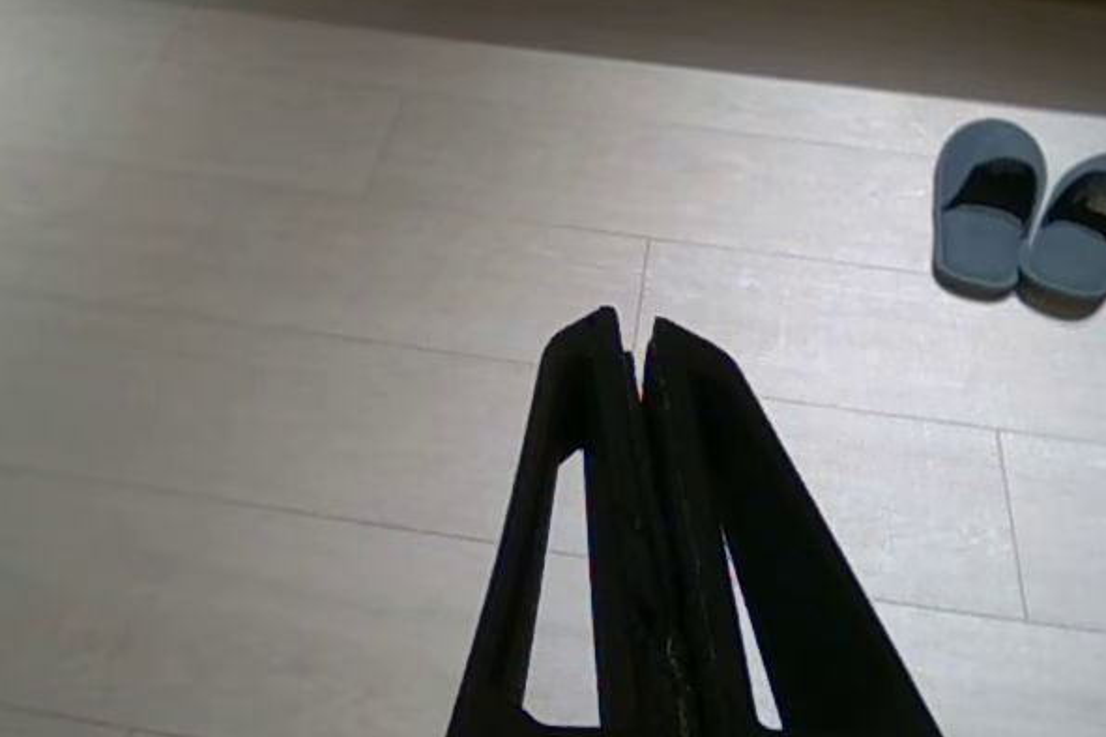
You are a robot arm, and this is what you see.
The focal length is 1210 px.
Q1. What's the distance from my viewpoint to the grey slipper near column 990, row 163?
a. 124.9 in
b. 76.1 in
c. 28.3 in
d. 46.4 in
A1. d

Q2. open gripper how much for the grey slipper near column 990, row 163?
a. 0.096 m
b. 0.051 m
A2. a

